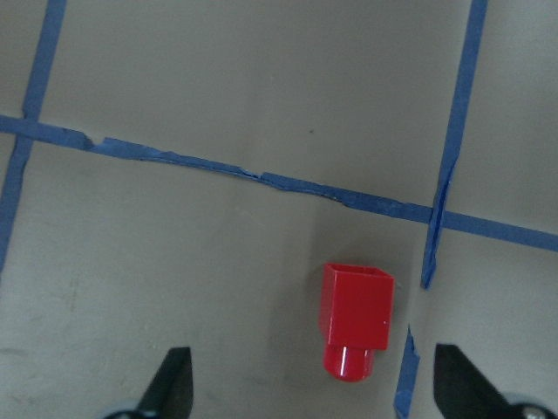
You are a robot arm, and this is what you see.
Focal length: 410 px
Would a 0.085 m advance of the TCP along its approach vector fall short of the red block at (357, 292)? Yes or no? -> no
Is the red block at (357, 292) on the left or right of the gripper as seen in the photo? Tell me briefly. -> Relative to my fingers, the red block at (357, 292) is on my right.
